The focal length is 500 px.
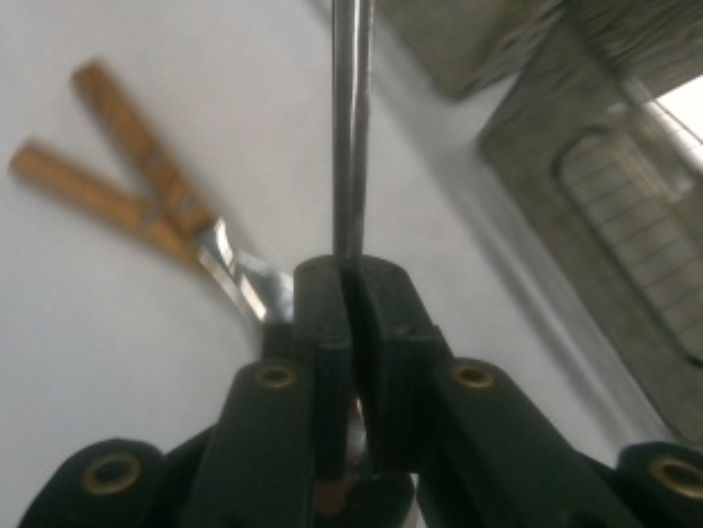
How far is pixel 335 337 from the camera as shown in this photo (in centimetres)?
7.5

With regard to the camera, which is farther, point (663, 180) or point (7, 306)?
point (7, 306)

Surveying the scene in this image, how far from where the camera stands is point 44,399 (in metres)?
0.168

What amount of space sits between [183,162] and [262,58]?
0.065 m

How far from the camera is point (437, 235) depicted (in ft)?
0.693

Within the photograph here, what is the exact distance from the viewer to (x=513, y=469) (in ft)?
0.176

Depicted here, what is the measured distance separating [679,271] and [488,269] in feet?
0.213

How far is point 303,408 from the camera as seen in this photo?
0.205 feet

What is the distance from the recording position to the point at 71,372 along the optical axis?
0.172m

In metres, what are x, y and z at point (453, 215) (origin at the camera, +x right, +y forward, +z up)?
(0.043, 0.215, 0.021)

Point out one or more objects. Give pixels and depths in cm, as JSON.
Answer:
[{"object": "wooden-handled fork", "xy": [139, 126], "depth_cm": 19.0}, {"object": "thin dark chopstick", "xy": [349, 114], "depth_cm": 8.0}]

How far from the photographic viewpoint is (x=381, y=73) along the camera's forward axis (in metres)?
0.233

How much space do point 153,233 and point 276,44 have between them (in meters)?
0.112

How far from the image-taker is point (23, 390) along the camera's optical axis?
0.167m

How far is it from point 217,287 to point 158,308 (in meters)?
0.024

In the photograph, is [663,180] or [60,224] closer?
[663,180]

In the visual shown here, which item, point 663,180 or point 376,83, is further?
point 376,83

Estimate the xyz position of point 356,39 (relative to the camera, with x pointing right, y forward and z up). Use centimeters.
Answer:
(0.1, 7.7, 3.5)
